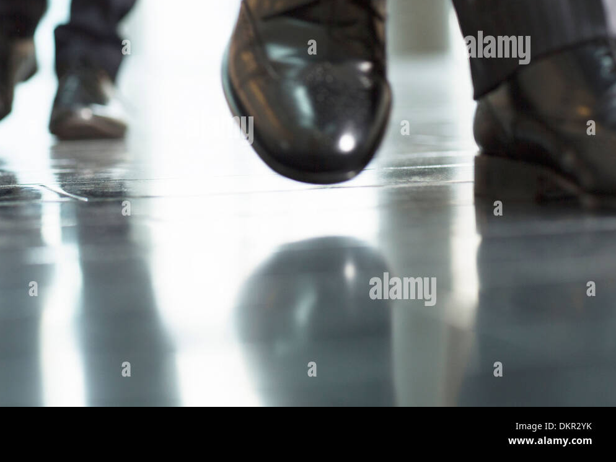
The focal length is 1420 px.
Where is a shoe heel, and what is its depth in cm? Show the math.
Position in the image: (520, 181)
Opposite edges: (475, 173), (580, 192)
Size in the image = √((580 - 475)² + (192 - 173)²) = 107 px
True size ≈ 6.6 cm
Distance = focal length × true size / size in the image = 1420 × 6.6 / 107 = 87.6 cm
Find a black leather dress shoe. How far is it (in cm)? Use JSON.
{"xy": [311, 50], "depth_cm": 93.6}
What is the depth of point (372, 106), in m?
0.895
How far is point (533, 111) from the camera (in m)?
0.866
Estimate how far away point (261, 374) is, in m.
0.580
